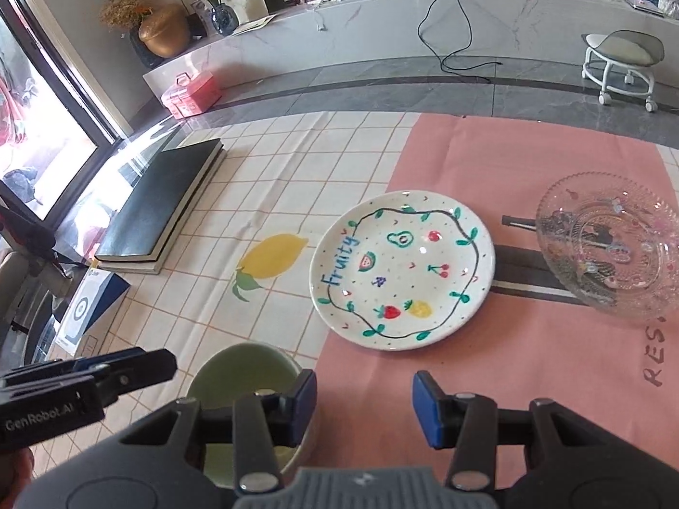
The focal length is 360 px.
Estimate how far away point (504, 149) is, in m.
0.333
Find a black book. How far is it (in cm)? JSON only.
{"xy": [142, 228], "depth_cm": 39.2}
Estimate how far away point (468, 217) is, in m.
0.282
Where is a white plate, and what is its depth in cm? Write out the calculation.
Position in the image: (401, 271)
Edges: (327, 324), (477, 217)
Apparent size = √((477 - 327)² + (324 - 217)²) = 184 px
Physical size ≈ 14.5 cm
Distance from the camera = focal length · physical size / apparent size = 360 · 14.5 / 184 = 28.4 cm
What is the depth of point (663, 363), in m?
0.192
